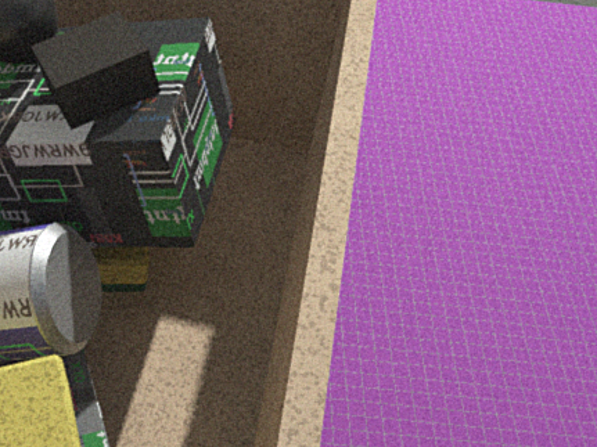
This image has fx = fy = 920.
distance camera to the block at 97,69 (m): 0.363
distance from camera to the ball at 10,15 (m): 0.391
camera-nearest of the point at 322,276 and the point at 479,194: point at 322,276
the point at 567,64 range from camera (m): 0.689
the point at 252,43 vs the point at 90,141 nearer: point at 90,141
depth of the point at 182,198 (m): 0.386
